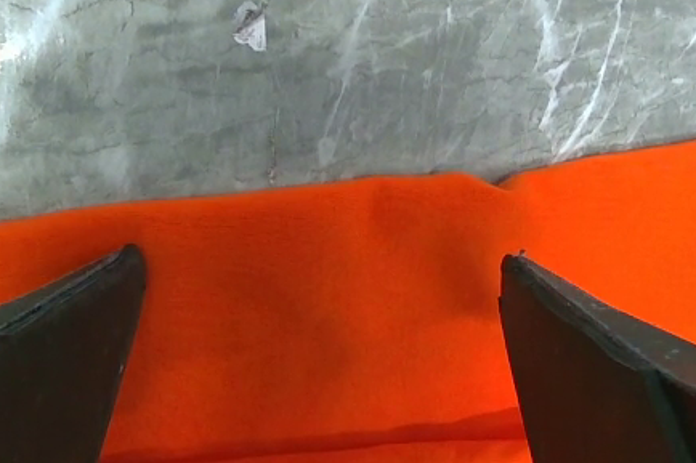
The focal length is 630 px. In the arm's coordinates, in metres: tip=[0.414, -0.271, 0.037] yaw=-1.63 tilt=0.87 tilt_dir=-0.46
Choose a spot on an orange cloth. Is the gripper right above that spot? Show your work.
Orange cloth: at (318, 418)
Where the gripper would land: (294, 253)
Offset right in the picture ~ 0.007 m
Offset up in the picture ~ -0.046 m
Picture right, in the arm's axes = (cos(yaw), sin(yaw)) = (cos(-1.63), sin(-1.63)) = (-0.059, -0.998)
Picture up, in the arm's axes = (-sin(yaw), cos(yaw)) = (0.998, -0.059)
Move = offset right * picture right + offset up * picture up = 0.007 * (-0.059, -0.998) + (-0.046) * (0.998, -0.059) = (-0.046, -0.004) m
Target = tip + move = (0.414, -0.271) + (-0.046, -0.004) = (0.368, -0.275) m
Distance to move = sqrt((-0.046)**2 + (-0.004)**2) = 0.046 m
Lined up (within 0.02 m)? 0.046 >= 0.02, so no
